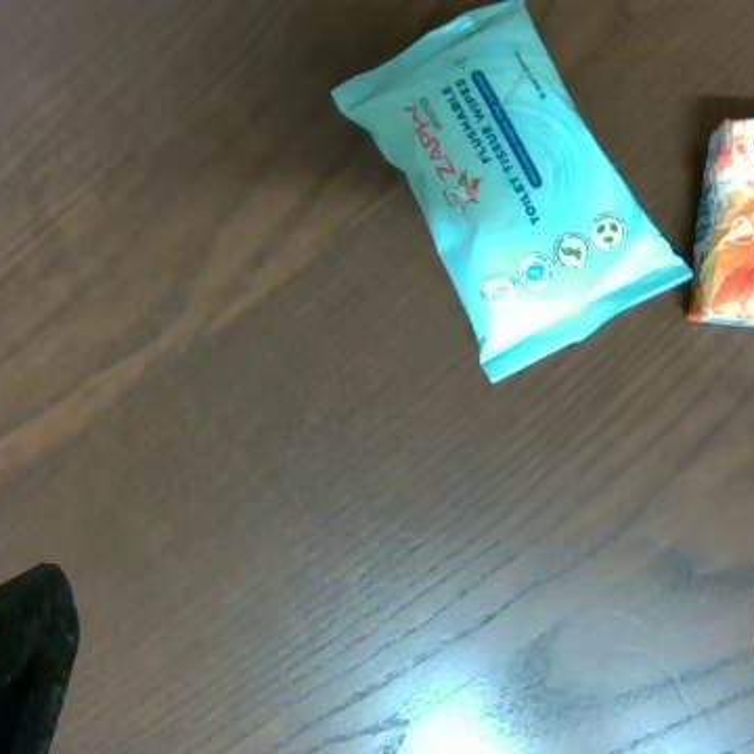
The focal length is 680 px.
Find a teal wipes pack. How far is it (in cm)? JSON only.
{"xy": [553, 250], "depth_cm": 25.1}
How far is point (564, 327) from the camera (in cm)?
25.6
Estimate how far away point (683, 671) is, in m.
0.268
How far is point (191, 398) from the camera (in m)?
0.290
